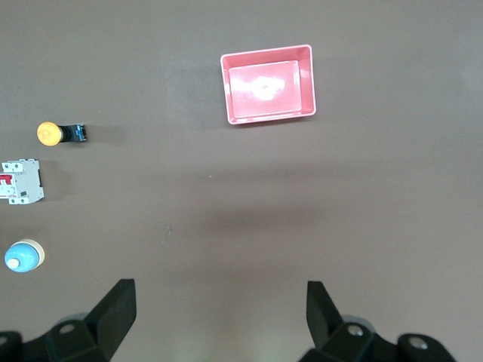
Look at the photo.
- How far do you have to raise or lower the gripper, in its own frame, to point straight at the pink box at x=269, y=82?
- 19.7 centimeters up
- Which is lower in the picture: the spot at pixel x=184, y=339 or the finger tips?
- The spot at pixel x=184, y=339
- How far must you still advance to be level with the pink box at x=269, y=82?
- 39.2 centimeters
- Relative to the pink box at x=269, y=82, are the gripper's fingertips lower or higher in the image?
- Lower
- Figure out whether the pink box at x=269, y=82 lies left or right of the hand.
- Right
